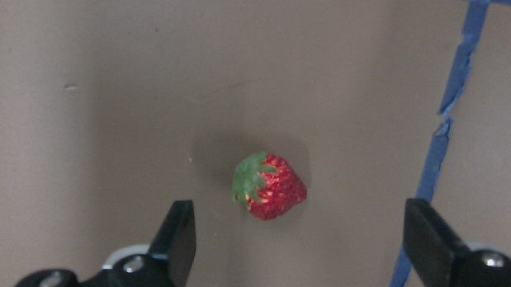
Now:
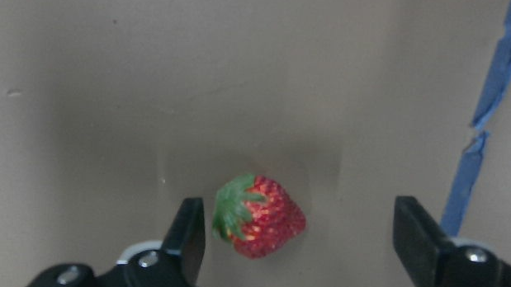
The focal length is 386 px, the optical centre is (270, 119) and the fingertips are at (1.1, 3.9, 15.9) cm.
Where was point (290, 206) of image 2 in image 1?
[295, 178]
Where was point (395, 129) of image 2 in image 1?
[379, 116]
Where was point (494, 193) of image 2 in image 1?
[459, 169]
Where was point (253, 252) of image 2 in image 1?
[266, 213]
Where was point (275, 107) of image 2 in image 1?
[283, 98]
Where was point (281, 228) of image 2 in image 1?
[289, 193]
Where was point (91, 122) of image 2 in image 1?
[132, 111]
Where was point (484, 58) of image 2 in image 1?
[448, 59]
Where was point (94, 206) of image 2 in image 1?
[131, 181]
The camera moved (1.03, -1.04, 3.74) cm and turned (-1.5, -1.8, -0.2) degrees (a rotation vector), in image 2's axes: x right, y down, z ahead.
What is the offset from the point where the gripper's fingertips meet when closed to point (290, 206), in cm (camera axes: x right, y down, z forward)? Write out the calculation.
In image 1: (295, 178)
Lens distortion: small
Without the rotation = (295, 178) rotated by (1.5, 1.8, 0.2) degrees = (307, 168)
Shift in y = 168 − 206 = -38 px
Pixels from centre = 168 − 119 = 49 px
Depth = (focal length × move down − pixels from centre × move ahead) / shift = (386 × (-1.04) − 49 × 3.74) / (-38) = (-401.44 − 183.26) / (-38) = -584.7 / (-38) = 15.4 cm
Right of the camera = (x − centre x) × depth / focal length = (290 − 270) × 15.4 / 386 = 0.8 cm
Down from the camera = (y − centre y) × depth / focal length = (206 − 119) × 15.4 / 386 = 3.5 cm
Offset = (right, down, depth) − fingertips = (0.8, 3.5, 15.4) − (1.1, 3.9, 15.9) = (-0.3, -0.4, -0.5) cm
Between the fingers? yes
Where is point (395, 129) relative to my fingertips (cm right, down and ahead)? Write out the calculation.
In image 1: (379, 116)
Lens distortion: small
Without the rotation = (379, 116) rotated by (1.5, 1.8, 0.2) degrees = (392, 106)
Shift in y = 106 − 129 = -23 px
Pixels from centre = 106 − 119 = -13 px
Depth = (focal length × move down − pixels from centre × move ahead) / shift = (386 × (-1.04) − (-13) × 3.74) / (-23) = (-401.44 − (-48.62)) / (-23) = -352.82 / (-23) = 15.3 cm
Right of the camera = (x − centre x) × depth / focal length = (395 − 270) × 15.3 / 386 = 5.0 cm
Down from the camera = (y − centre y) × depth / focal length = (129 − 119) × 15.3 / 386 = 0.4 cm
Offset = (right, down, depth) − fingertips = (5.0, 0.4, 15.3) − (1.1, 3.9, 15.9) = (3.9, -3.5, -0.6) cm
Between the fingers? no
